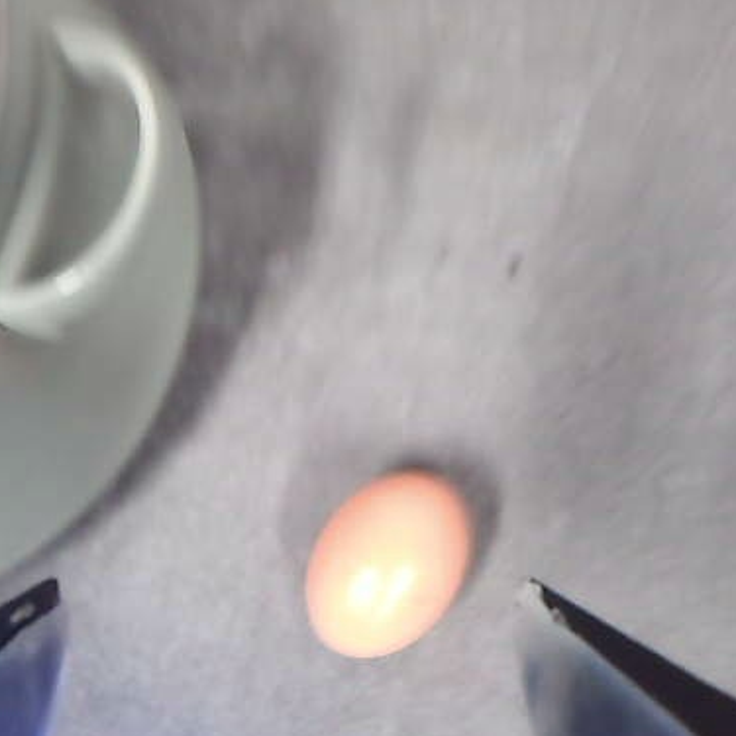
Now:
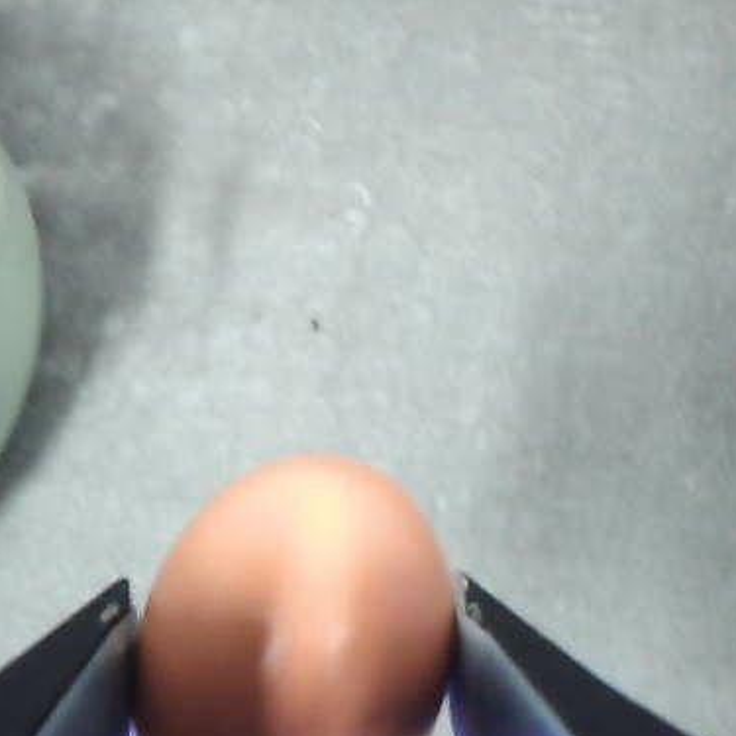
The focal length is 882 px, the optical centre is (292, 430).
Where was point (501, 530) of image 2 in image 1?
out of view
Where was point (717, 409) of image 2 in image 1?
out of view
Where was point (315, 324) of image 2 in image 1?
[512, 267]
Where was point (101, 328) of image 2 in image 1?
[263, 271]
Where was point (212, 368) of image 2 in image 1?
[389, 319]
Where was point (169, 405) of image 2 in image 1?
[340, 362]
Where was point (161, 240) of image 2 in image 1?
[331, 170]
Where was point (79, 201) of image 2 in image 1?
[239, 126]
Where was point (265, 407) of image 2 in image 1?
[451, 366]
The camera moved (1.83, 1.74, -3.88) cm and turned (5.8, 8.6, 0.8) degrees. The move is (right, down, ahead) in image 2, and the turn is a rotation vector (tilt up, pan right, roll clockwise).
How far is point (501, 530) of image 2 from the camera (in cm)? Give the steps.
In image 1: out of view, so can't triangulate
Depth by eye ≈ 31.5 cm
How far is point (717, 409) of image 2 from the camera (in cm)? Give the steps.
In image 1: out of view, so can't triangulate
Depth by eye ≈ 31.2 cm
